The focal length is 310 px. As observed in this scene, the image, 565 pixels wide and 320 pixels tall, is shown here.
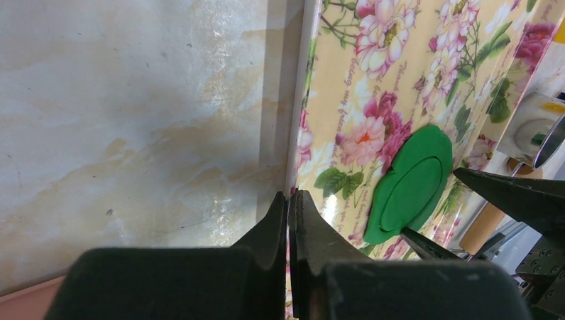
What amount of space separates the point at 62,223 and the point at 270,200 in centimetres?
8.4

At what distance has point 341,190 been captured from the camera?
6.98 inches

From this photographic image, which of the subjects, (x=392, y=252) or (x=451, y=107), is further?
(x=392, y=252)

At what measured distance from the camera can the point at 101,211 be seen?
0.109 metres

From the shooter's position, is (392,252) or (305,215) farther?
(392,252)

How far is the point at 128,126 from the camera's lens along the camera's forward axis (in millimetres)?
100

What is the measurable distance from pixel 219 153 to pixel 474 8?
0.524 ft

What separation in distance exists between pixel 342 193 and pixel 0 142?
0.148m

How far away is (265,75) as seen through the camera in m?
0.118

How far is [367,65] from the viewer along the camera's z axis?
0.141m

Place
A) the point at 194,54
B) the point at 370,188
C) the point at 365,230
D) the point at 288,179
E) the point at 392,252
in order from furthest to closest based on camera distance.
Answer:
the point at 392,252 > the point at 365,230 > the point at 370,188 > the point at 288,179 > the point at 194,54

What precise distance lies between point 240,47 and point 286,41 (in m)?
0.019

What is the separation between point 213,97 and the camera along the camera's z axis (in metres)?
0.110

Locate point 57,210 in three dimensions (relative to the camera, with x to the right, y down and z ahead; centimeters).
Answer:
(-7.3, 1.6, 10.1)

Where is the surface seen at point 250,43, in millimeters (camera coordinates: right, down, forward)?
(-11, -41, 108)

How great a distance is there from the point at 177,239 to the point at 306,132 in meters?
0.074

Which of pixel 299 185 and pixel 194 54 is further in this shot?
pixel 299 185

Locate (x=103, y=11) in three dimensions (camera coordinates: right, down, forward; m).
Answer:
(-0.047, -0.039, 0.082)

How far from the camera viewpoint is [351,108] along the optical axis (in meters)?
0.150

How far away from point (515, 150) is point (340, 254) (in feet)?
0.980

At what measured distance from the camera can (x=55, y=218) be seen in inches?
4.02

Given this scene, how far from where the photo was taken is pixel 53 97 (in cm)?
8.6

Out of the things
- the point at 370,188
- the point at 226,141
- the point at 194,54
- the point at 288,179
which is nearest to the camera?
the point at 194,54
